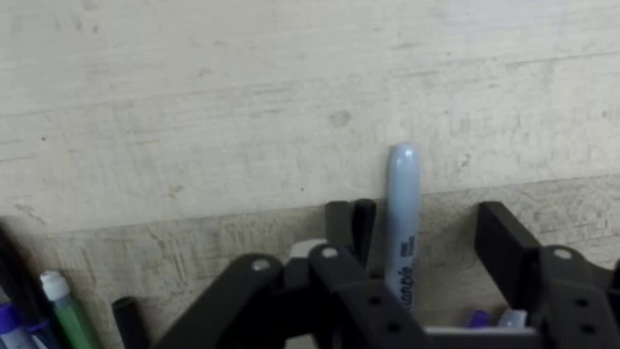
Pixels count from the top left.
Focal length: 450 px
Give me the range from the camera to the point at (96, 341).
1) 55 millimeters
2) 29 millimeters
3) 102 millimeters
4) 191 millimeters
4
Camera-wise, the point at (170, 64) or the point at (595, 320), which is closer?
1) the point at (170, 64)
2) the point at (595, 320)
2
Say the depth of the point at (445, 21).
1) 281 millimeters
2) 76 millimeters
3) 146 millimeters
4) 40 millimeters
3
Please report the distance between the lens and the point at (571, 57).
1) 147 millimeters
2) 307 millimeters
1
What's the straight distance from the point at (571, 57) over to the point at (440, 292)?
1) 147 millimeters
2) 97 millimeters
2
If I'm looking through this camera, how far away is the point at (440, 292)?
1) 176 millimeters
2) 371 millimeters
1
